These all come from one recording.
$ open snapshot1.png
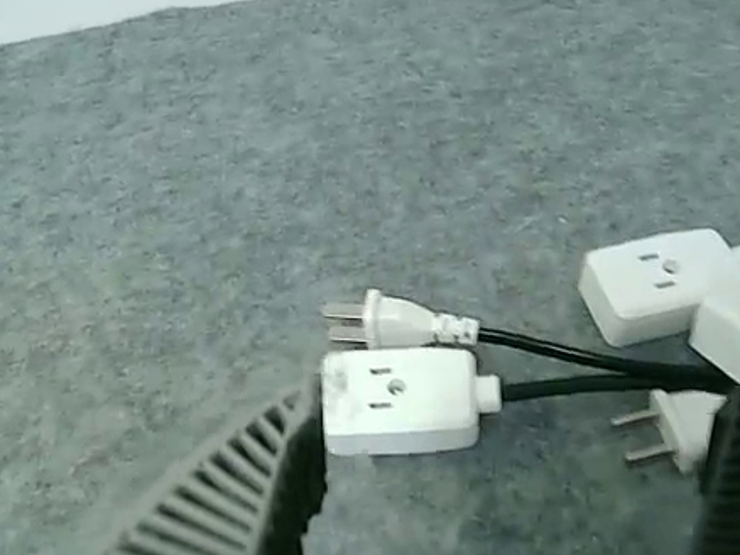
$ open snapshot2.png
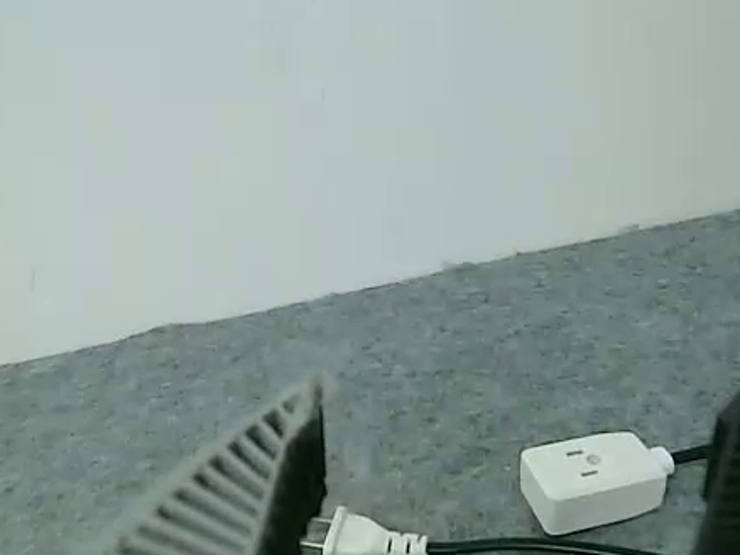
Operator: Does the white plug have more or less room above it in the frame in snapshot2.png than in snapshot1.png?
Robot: more
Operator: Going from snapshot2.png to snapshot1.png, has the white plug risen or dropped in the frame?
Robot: risen
